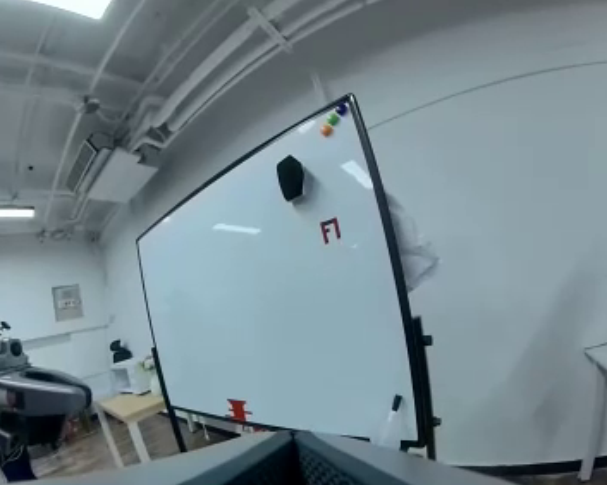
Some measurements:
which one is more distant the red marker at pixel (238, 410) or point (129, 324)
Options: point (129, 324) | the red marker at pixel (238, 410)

point (129, 324)

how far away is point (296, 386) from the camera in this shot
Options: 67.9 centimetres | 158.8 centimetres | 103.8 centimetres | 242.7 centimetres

67.9 centimetres

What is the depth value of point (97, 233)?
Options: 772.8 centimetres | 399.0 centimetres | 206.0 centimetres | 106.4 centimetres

399.0 centimetres

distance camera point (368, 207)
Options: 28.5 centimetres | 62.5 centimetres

62.5 centimetres

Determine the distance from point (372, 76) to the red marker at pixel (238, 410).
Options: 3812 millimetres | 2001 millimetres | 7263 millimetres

2001 millimetres

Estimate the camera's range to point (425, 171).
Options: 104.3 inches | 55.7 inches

55.7 inches

